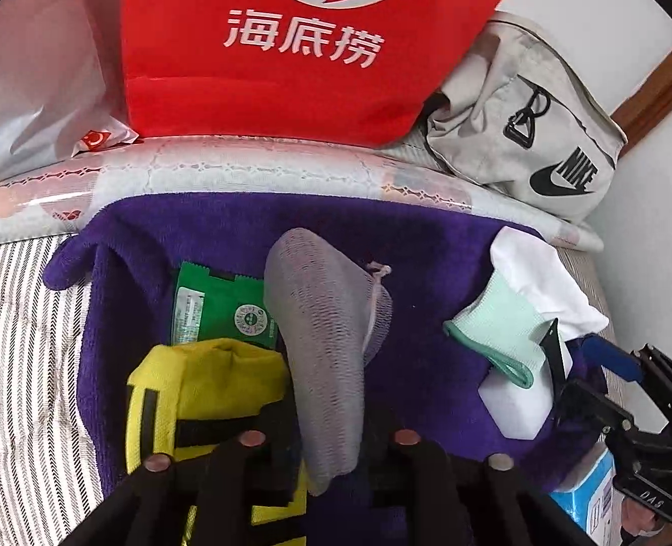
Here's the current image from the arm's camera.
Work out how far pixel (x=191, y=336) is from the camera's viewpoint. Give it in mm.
~129 mm.
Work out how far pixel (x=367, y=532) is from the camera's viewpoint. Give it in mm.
~113 mm.
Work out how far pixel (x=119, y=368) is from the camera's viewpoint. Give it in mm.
~97 mm.
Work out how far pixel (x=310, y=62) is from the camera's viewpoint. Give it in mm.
~164 mm.
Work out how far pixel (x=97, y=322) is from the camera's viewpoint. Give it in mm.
~95 mm.
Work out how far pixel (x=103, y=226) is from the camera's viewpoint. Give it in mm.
~108 mm.
